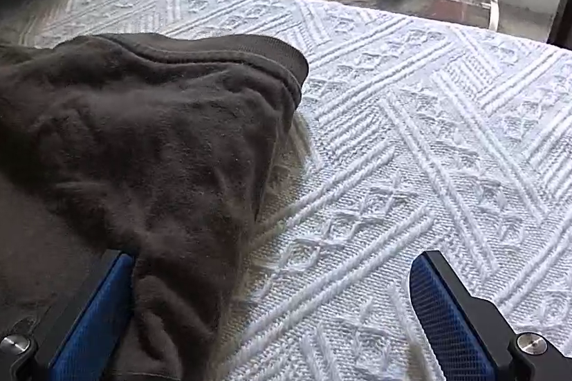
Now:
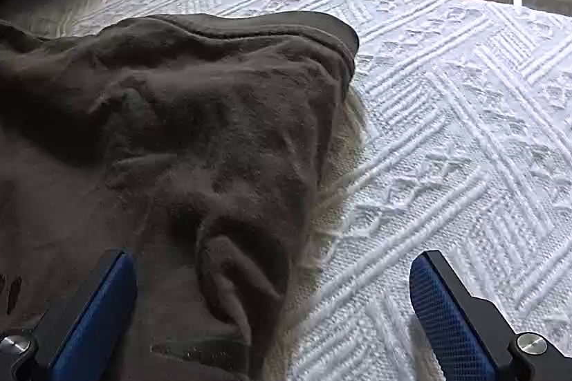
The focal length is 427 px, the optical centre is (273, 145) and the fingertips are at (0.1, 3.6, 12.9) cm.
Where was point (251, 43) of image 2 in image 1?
[193, 70]
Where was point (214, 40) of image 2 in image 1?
[158, 64]
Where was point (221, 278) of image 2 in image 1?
[151, 316]
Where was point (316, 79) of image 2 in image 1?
[255, 111]
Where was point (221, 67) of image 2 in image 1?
[161, 95]
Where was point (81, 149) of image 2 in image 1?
[24, 168]
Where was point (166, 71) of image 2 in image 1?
[109, 94]
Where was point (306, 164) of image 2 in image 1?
[240, 200]
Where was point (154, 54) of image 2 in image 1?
[99, 76]
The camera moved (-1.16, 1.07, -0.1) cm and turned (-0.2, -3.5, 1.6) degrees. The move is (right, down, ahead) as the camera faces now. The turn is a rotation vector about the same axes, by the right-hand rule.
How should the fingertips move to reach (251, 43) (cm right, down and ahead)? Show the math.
Match in image 1: (193, 70)
Lens distortion: small
Without the rotation = (193, 70) rotated by (0.2, 3.5, -1.6) degrees = (218, 71)
Disparity in x = 218 - 251 = -33 px
Pixels from centre = 218 - 273 = -55 px
Depth = (focal length · move right - pixels from centre · move ahead) / disparity = (427 · (-1.16) - (-55) · (-0.1)) / (-33) = (-495.32 - 5.5) / (-33) = -500.82 / (-33) = 15.2 cm
Right of the camera = (x - centre x) · depth / focal length = (251 - 273) · 15.2 / 427 = -0.8 cm
Down from the camera = (y - centre y) · depth / focal length = (43 - 145) · 15.2 / 427 = -3.6 cm
Offset = (right, down, depth) - fingertips = (-0.8, -3.6, 15.2) - (0.1, 3.6, 12.9) = (-0.9, -7.2, 2.3) cm
Between the fingers? no
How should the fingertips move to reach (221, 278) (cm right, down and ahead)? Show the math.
Match in image 1: (151, 316)
Lens distortion: too large to triangulate
Depth ≈ 10.9 cm
Right of the camera = (x - centre x) · depth / focal length = (221 - 273) · 10.9 / 427 = -1.3 cm
Down from the camera = (y - centre y) · depth / focal length = (278 - 145) · 10.9 / 427 = 3.4 cm
Offset = (right, down, depth) - fingertips = (-1.3, 3.4, 10.9) - (0.1, 3.6, 12.9) = (-1.4, -0.2, -2.0) cm
Between the fingers? yes
